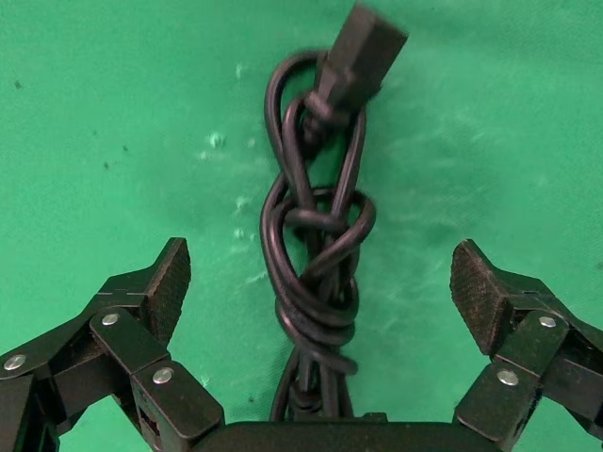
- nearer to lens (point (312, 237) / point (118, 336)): Point (118, 336)
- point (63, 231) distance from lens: 0.174 metres
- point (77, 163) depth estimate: 0.167 metres
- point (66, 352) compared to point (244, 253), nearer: Point (66, 352)
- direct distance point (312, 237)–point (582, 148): 0.112 metres
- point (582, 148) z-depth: 0.161 metres
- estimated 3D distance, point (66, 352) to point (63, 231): 0.093 metres
